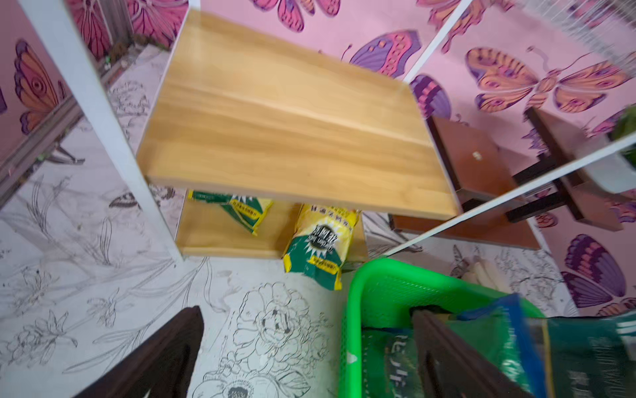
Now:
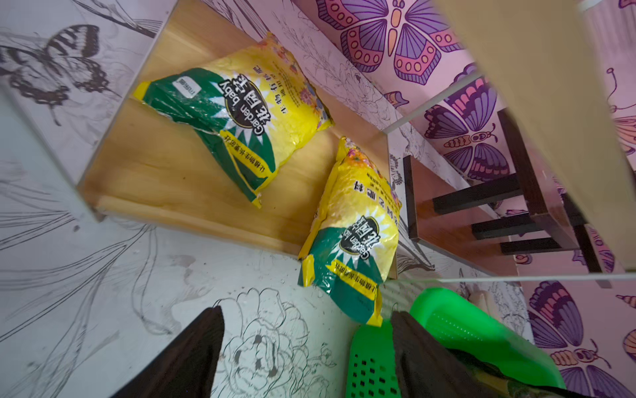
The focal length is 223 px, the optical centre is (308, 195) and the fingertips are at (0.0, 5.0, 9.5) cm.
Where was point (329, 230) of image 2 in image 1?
[296, 238]
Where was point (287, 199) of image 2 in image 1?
[276, 226]
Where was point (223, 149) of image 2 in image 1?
[232, 209]
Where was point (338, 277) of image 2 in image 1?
[316, 266]
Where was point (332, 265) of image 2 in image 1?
[311, 259]
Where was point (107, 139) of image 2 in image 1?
[181, 221]
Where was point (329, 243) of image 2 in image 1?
[298, 246]
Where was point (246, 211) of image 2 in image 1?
[253, 239]
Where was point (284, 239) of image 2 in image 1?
[278, 250]
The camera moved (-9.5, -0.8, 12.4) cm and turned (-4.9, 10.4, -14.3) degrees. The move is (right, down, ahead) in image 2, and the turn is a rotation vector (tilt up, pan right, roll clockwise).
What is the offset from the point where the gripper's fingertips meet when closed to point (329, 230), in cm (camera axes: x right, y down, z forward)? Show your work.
Same point in image 1: (296, 238)
Lens distortion: small
Without the rotation = (296, 238) rotated by (4.9, -10.4, 14.3) degrees = (247, 210)
Shift in x = 247 - 329 = -82 px
Pixels from centre = 247 - 308 = -61 px
Depth = (focal length · move right - pixels from centre · move ahead) / shift = (223 · (-9.5) - (-61) · 12.4) / (-82) = (-2118.5 - (-756.4)) / (-82) = -1362.1 / (-82) = 16.6 cm
Right of the camera ≈ 1.6 cm
Down from the camera ≈ 2.4 cm
From the fingertips = (right, down, depth) - fingertips = (1.6, 2.4, 16.6) - (0.0, 5.0, 9.5) = (1.6, -2.6, 7.1) cm
Would the fingertips close on that exact spot? no
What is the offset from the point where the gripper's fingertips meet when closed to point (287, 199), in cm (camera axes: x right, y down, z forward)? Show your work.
Same point in image 1: (276, 226)
Lens distortion: small
Without the rotation = (276, 226) rotated by (4.9, -10.4, 14.3) degrees = (229, 194)
Shift in x = 229 - 287 = -58 px
Pixels from centre = 229 - 308 = -79 px
Depth = (focal length · move right - pixels from centre · move ahead) / shift = (223 · (-9.5) - (-79) · 12.4) / (-58) = (-2118.5 - (-979.6)) / (-58) = -1138.9 / (-58) = 19.6 cm
Right of the camera = (x - centre x) · depth / focal length = (287 - 308) · 19.6 / 223 = -1.8 cm
Down from the camera = (y - centre y) · depth / focal length = (199 - 195) · 19.6 / 223 = 0.4 cm
From the fingertips = (right, down, depth) - fingertips = (-1.8, 0.4, 19.6) - (0.0, 5.0, 9.5) = (-1.8, -4.6, 10.1) cm
Would the fingertips close on that exact spot? no
